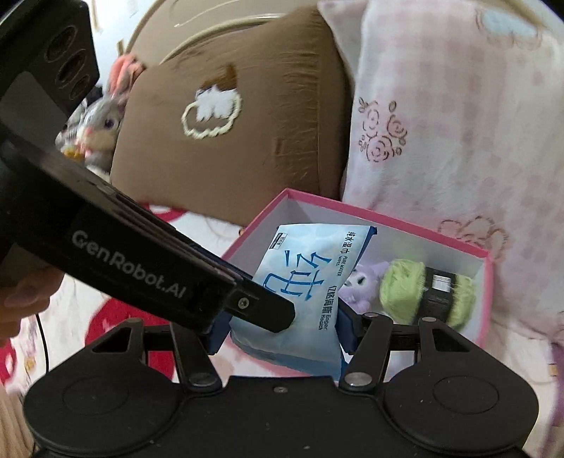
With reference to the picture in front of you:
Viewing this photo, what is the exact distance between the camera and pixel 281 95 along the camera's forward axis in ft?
0.961

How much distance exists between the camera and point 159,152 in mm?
463

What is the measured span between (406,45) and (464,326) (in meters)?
0.307

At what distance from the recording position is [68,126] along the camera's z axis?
0.996 meters

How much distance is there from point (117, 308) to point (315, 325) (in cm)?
40.6

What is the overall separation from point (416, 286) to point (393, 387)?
0.246 m

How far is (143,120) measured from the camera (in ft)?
1.582

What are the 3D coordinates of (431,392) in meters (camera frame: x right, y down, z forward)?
(0.034, 0.033, 0.044)

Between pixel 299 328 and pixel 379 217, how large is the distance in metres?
0.218

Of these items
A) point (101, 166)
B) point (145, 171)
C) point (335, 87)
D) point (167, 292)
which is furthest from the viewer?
point (101, 166)

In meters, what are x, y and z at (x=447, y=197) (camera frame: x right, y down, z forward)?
(0.187, -0.053, 0.245)

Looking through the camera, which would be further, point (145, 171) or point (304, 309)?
point (145, 171)

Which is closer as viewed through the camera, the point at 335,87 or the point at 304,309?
the point at 304,309

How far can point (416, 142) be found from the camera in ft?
0.769

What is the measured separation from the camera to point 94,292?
41.6 cm

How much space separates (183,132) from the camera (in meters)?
0.413

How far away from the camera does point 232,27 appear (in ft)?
1.175

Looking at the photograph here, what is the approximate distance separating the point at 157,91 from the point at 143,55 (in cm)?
27.6

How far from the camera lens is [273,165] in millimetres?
342

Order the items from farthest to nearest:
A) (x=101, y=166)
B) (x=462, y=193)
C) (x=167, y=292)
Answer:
(x=101, y=166) > (x=462, y=193) > (x=167, y=292)

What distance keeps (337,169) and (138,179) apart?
17.37 inches

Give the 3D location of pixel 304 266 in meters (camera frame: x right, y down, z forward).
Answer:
(0.014, 0.012, 0.144)

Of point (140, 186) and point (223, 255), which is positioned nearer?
point (223, 255)
